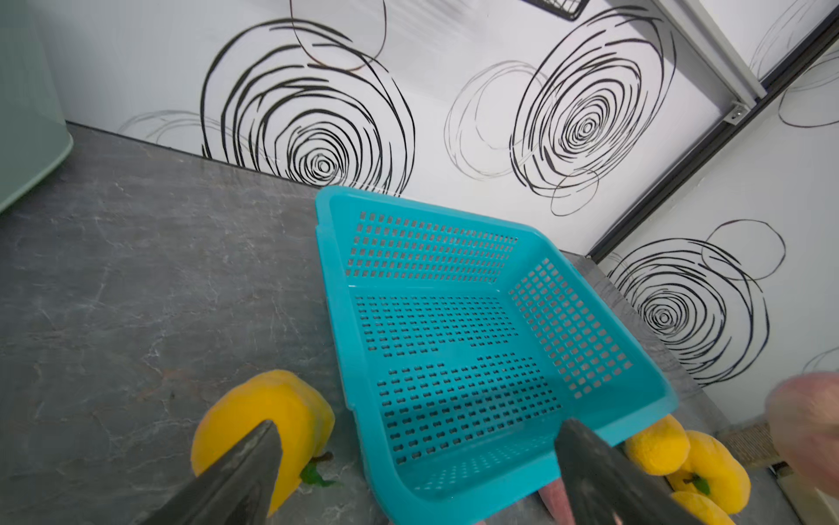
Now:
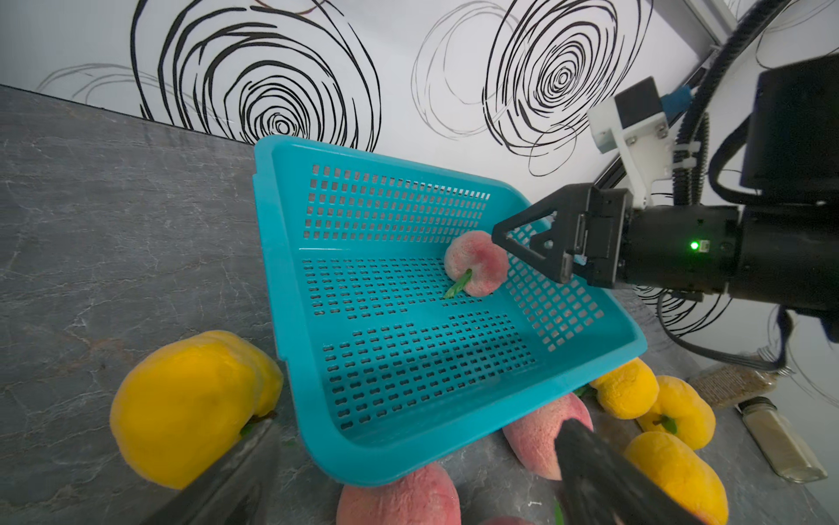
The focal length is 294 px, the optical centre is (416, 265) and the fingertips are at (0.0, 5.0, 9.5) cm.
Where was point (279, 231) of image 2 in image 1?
[339, 274]
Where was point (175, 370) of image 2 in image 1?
[251, 410]
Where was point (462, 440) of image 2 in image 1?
[509, 496]
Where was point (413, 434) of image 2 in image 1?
[463, 488]
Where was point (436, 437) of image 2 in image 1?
[486, 492]
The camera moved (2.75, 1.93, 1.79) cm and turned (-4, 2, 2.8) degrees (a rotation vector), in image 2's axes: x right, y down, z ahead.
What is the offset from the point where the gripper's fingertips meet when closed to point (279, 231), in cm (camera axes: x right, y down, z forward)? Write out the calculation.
Same point in image 1: (339, 274)
Lens distortion: small
Without the rotation = (339, 274) rotated by (4, -2, -2.8) degrees = (328, 258)
Disparity in x = 328 - 279 = 49 px
Pixels from centre = 328 - 416 = -88 px
Depth = (focal length * move right - pixels from centre * move ahead) / disparity = (294 * 2.75 - (-88) * 1.79) / 49 = (808.5 - (-157.52)) / 49 = 966.02 / 49 = 19.7 cm
Right of the camera ≈ -9.2 cm
Down from the camera ≈ -2.1 cm
Offset = (right, down, depth) - fingertips = (-9.2, -2.1, 19.7) - (0.0, 5.0, 9.5) = (-9.2, -7.1, 10.2) cm
Would closing now pinch that exact spot? no
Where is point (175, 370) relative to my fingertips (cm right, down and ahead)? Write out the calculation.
Same point in image 1: (251, 410)
Lens distortion: small
Without the rotation = (251, 410) rotated by (4, -2, -2.8) degrees = (250, 396)
Disparity in x = 250 - 175 = 75 px
Pixels from centre = 250 - 416 = -166 px
Depth = (focal length * move right - pixels from centre * move ahead) / disparity = (294 * 2.75 - (-166) * 1.79) / 75 = (808.5 - (-297.14)) / 75 = 1105.64 / 75 = 14.7 cm
Right of the camera ≈ -12.1 cm
Down from the camera ≈ 4.9 cm
Offset = (right, down, depth) - fingertips = (-12.1, 4.9, 14.7) - (0.0, 5.0, 9.5) = (-12.1, -0.1, 5.2) cm
Would closing now pinch that exact spot? no
